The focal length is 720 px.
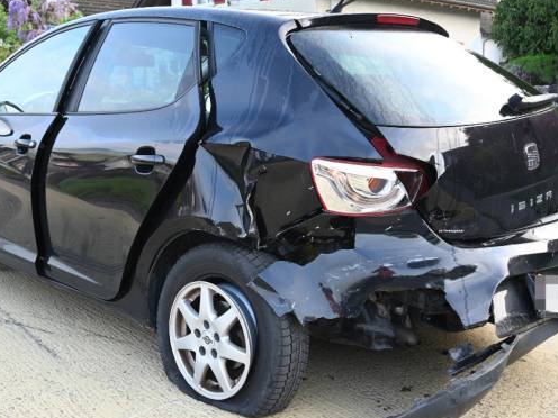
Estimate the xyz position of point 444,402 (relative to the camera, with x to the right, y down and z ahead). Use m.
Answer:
(0.59, 0.69, 2.58)

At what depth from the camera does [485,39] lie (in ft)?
31.1

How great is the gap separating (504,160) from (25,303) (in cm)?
301

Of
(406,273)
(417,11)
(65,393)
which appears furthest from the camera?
(417,11)

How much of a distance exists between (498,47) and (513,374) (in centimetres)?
625

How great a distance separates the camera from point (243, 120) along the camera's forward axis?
9.63ft

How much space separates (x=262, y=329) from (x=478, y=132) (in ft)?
3.76

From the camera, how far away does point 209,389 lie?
10.3 feet

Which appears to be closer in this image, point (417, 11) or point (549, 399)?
point (549, 399)

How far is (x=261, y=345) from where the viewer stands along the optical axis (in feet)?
9.32

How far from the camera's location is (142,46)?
3.57m

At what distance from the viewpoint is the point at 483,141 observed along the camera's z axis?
285 centimetres

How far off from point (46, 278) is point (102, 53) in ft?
4.05

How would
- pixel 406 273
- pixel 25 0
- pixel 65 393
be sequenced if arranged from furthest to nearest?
pixel 25 0 > pixel 65 393 > pixel 406 273

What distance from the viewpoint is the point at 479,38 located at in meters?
9.67

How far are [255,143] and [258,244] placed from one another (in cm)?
40

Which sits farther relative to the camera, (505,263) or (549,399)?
(549,399)

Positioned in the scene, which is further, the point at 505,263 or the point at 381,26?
the point at 381,26

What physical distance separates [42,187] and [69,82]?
0.57 meters

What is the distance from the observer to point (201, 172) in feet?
9.84

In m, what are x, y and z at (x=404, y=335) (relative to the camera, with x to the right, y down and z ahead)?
(0.47, 0.48, 2.74)

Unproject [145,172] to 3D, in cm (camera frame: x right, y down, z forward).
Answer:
(-59, -16, 319)

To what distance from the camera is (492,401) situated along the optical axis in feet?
10.7
